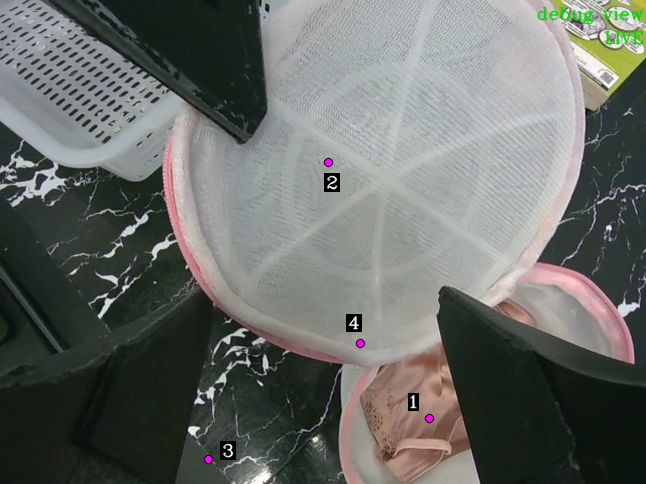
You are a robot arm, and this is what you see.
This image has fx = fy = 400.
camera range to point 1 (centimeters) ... 28.6
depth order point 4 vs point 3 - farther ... point 3
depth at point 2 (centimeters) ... 13.1
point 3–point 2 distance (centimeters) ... 27.4
